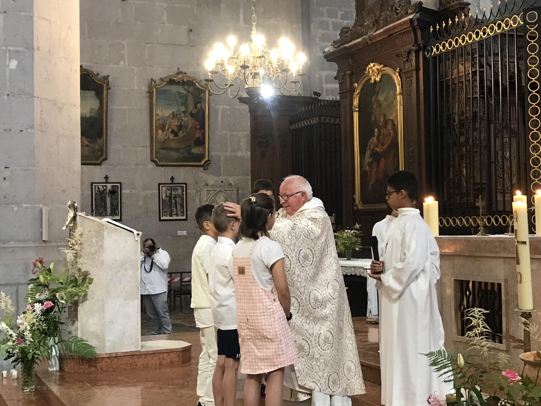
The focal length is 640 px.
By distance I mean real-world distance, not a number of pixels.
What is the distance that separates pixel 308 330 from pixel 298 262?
437 mm

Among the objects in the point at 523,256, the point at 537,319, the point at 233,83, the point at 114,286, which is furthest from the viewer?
the point at 233,83

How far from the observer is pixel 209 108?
15.5 m

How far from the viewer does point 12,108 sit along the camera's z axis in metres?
6.90

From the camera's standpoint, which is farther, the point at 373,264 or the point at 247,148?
the point at 247,148

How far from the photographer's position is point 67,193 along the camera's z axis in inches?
291

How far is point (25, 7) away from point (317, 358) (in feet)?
17.1

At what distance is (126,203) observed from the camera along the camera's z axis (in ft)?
48.6

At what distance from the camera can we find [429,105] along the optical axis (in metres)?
9.17

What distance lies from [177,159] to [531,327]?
1367cm

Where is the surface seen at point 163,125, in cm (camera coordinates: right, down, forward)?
(-252, -182, 1503)

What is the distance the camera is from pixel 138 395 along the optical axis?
5.18 metres

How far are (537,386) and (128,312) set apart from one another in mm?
5096

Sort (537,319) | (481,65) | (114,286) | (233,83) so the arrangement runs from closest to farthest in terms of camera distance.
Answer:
(537,319) < (114,286) < (481,65) < (233,83)

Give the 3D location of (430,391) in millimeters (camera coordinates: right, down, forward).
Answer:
(988, 1165, 3965)

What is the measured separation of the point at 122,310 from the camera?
6.23 meters

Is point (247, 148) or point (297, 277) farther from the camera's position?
point (247, 148)

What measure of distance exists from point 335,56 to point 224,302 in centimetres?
784

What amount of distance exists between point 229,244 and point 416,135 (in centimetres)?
572

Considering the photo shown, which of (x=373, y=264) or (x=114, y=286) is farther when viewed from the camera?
(x=114, y=286)

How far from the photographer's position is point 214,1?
15594 millimetres

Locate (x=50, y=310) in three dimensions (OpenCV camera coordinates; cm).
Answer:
(-207, 101, 601)

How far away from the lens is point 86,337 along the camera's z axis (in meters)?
6.20
